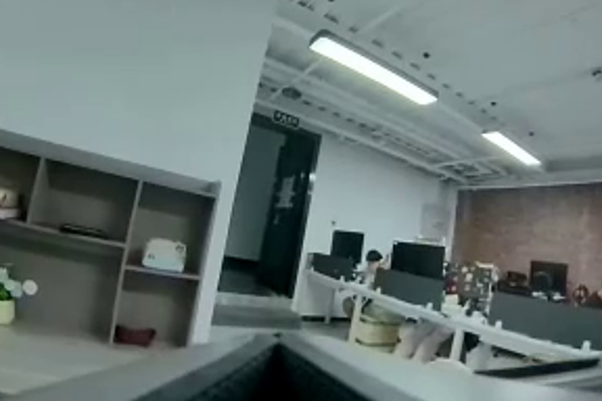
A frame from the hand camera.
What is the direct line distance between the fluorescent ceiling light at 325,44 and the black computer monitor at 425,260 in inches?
77.7 inches

